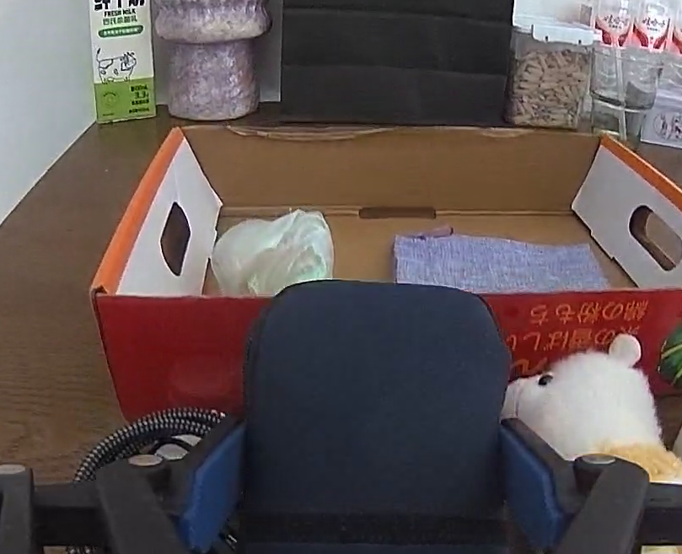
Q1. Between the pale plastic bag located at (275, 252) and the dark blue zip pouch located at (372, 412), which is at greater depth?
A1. The pale plastic bag

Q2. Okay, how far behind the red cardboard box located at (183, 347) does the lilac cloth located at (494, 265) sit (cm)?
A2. 14.8 cm

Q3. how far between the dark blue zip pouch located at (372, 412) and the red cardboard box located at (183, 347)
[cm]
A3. 13.8 cm

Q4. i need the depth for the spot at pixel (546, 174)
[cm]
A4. 47.2 cm

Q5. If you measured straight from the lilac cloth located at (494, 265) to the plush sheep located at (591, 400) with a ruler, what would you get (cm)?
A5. 18.8 cm

